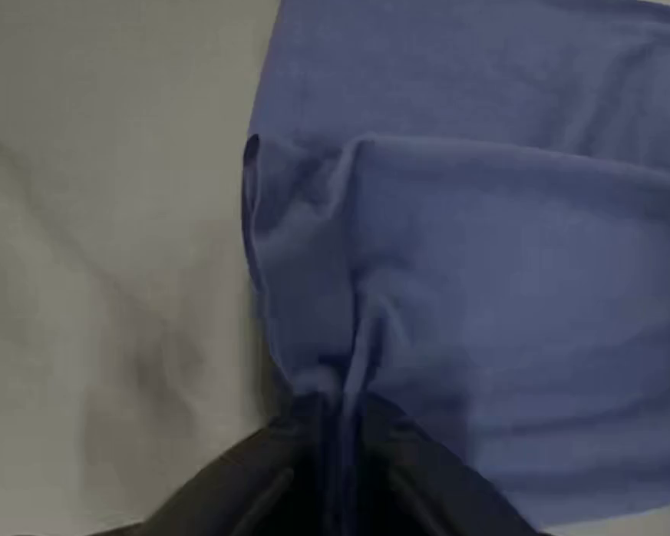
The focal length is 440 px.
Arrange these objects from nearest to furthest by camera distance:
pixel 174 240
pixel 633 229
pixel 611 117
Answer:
pixel 174 240
pixel 633 229
pixel 611 117

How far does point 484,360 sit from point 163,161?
0.145m

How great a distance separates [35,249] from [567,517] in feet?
0.770

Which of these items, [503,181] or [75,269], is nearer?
[75,269]

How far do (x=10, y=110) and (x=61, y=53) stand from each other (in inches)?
1.81

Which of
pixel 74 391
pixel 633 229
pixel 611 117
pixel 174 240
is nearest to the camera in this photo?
pixel 74 391

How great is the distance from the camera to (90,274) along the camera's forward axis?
0.137 m

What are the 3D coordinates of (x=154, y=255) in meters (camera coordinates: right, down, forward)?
(-0.062, -0.003, 0.141)

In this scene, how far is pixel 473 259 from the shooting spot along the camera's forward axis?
167 millimetres

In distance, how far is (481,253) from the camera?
0.168 m

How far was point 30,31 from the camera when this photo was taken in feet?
0.662

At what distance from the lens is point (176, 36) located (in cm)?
19.5

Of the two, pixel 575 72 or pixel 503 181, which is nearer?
pixel 503 181

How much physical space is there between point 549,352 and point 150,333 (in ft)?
0.483

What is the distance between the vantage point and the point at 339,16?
0.208 m

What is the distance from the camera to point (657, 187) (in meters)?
0.169

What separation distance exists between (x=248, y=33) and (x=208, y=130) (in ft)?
0.232

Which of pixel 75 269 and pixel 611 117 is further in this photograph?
pixel 611 117

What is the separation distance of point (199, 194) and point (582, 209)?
0.160 metres

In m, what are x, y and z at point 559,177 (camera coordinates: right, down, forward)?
(0.099, -0.038, 0.172)

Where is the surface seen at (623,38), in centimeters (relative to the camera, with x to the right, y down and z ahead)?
(19.3, -14.8, 22.0)

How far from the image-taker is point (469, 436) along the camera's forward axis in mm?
150

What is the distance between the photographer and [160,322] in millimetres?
133
